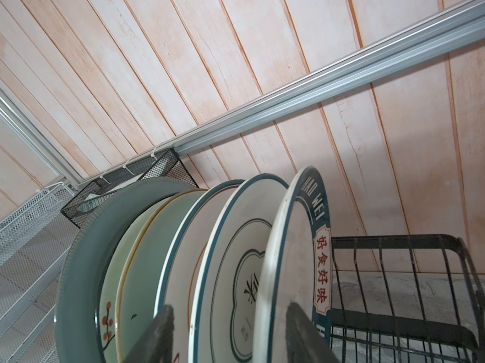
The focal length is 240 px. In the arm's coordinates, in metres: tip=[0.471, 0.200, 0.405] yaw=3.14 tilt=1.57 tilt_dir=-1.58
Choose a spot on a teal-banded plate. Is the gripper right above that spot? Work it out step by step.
Teal-banded plate: pixel (210, 311)
Going straight down, the gripper lands at: (249, 345)
Offset right in the image ≈ -0.021 m
Offset up in the image ≈ 0.023 m
Image right, in the arm's axes = (cos(yaw), sin(yaw)) = (cos(3.14), sin(3.14)) = (-1.000, 0.002)
Image up, in the arm's axes = (-sin(yaw), cos(yaw)) = (-0.002, -1.000)
Move = offset right × image right + offset up × image up = -0.021 × (-1.000, 0.002) + 0.023 × (-0.002, -1.000) = (0.021, -0.023) m
New position = tip + move = (0.471, 0.200) + (0.021, -0.023) = (0.492, 0.177) m
Length of the move = √(0.021² + (-0.023)²) = 0.031 m
Lined up (within 0.02 m)? 0.031 ≥ 0.02, so no
